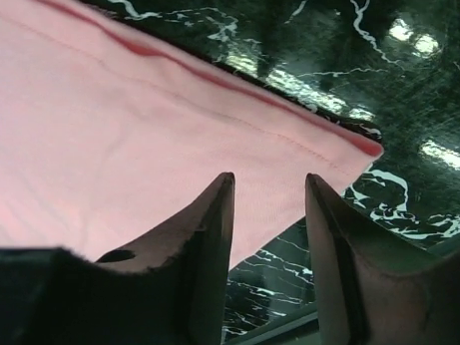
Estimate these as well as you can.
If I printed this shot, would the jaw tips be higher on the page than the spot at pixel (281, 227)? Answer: Yes
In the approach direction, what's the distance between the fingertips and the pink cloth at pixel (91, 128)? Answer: 4.6 cm
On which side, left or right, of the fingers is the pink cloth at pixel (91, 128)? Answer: Left
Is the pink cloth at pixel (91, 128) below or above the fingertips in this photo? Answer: Above
